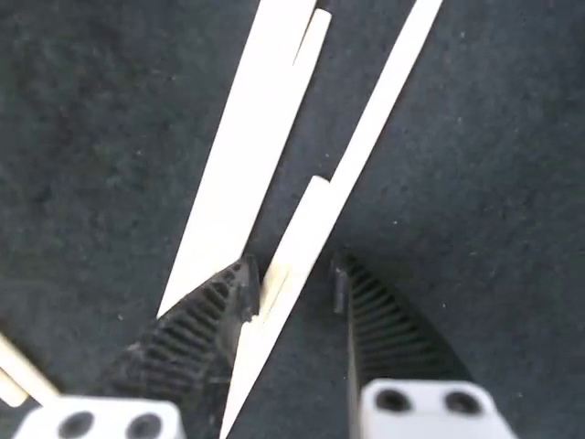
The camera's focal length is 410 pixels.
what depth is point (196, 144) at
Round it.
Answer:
It's 11 centimeters away.
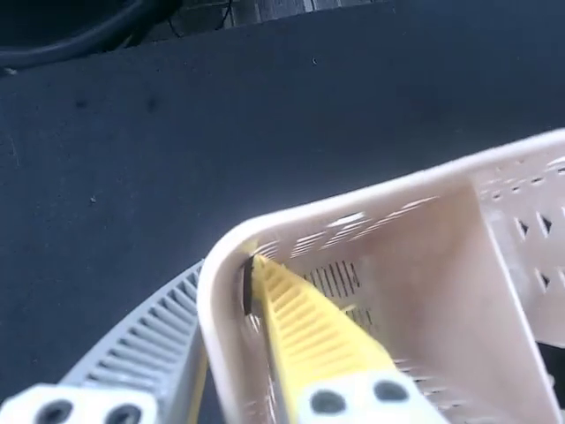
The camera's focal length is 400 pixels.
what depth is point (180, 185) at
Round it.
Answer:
It's 26 centimeters away.
